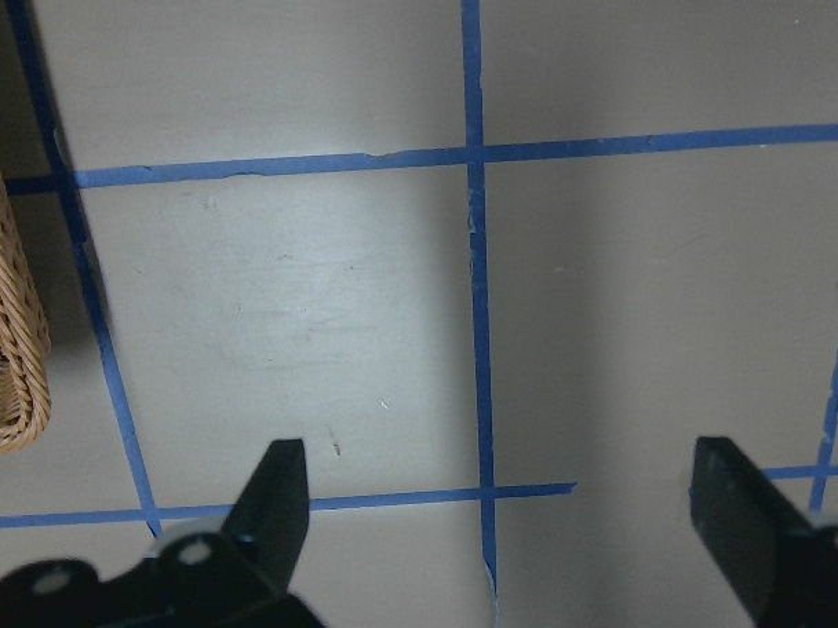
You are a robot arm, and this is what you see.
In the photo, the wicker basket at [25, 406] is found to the left of the gripper.
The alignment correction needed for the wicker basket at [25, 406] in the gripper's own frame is 24.4 centimetres left and 5.9 centimetres down.
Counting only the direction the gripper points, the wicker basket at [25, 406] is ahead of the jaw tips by 17.1 centimetres.
